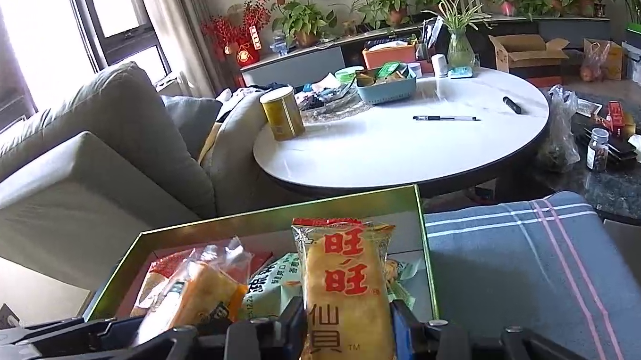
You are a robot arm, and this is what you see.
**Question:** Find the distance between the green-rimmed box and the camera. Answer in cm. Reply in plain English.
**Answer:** The green-rimmed box has a depth from the camera of 30.0 cm.

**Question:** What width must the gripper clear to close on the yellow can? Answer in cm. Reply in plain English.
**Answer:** The real-world width of the yellow can is close to 8.0 cm.

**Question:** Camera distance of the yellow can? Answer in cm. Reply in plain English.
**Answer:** Relative to the camera, the yellow can sits at a depth of 79.9 cm.

